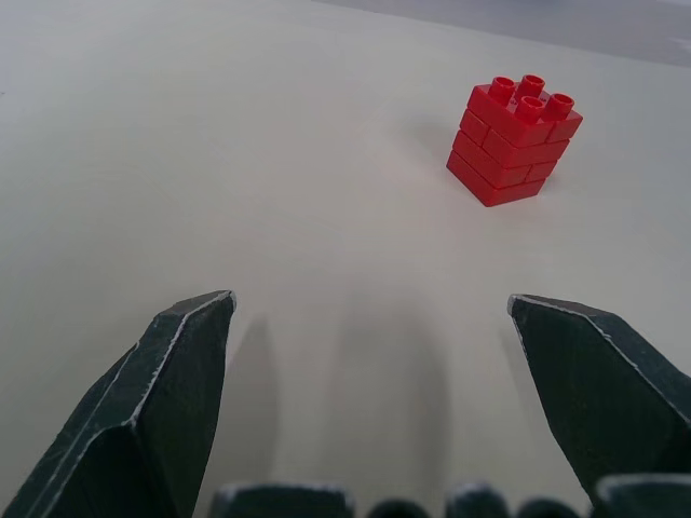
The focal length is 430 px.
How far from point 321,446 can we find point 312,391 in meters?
0.014

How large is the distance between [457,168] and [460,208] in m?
0.023

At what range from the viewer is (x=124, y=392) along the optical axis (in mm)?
60

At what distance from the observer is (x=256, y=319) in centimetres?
12.0

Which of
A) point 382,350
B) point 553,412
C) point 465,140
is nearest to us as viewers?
point 553,412

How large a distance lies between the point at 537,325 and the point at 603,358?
2.1 cm

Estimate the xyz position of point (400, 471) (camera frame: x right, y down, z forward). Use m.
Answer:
(0.013, 0.049, 0.097)

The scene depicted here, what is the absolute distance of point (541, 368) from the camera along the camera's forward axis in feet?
0.288

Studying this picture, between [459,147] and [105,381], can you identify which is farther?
[459,147]

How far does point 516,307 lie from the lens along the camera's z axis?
0.321ft

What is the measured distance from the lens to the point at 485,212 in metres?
0.171

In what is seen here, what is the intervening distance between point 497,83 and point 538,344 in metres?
0.110

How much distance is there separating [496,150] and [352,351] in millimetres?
100

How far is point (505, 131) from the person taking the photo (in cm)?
15.9

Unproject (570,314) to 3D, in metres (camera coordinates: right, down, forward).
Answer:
(0.042, 0.011, 0.079)

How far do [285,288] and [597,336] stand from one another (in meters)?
0.083

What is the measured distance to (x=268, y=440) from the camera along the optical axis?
9.8 cm

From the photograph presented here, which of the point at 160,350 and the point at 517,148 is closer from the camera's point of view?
the point at 160,350

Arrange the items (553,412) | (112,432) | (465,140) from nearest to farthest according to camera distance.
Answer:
(112,432) → (553,412) → (465,140)

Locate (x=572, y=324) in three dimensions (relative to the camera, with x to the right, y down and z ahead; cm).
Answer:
(4.2, 1.2, 7.8)

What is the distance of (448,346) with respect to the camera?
12.1 cm

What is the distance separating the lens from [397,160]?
0.616 ft
